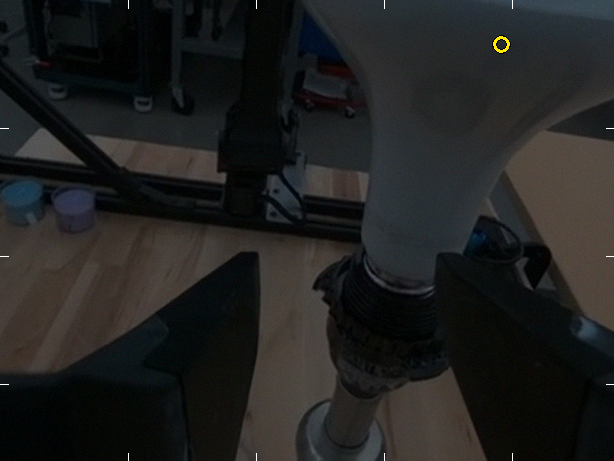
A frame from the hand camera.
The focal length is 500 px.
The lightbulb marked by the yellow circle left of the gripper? no
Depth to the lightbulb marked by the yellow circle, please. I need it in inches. 4.4
